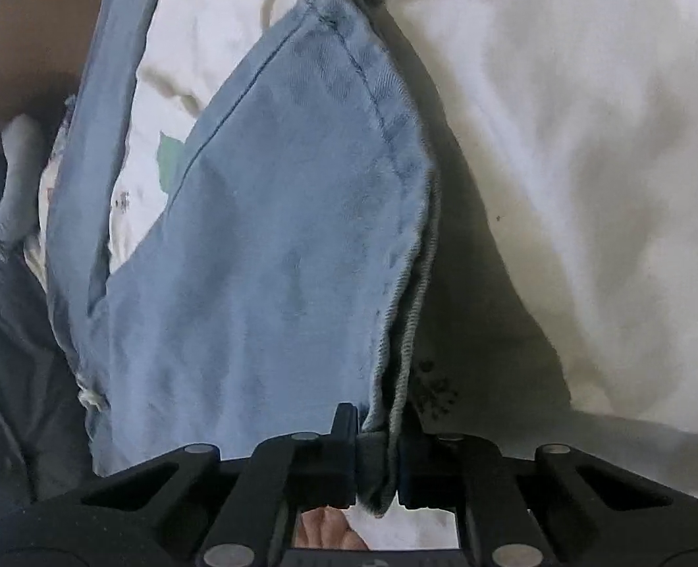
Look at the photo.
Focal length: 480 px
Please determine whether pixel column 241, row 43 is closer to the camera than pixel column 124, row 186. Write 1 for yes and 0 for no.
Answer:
1
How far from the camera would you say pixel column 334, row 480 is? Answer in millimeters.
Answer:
91 mm.
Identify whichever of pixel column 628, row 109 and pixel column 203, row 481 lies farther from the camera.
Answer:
Pixel column 628, row 109.
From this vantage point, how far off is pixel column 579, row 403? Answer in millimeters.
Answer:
140 mm.
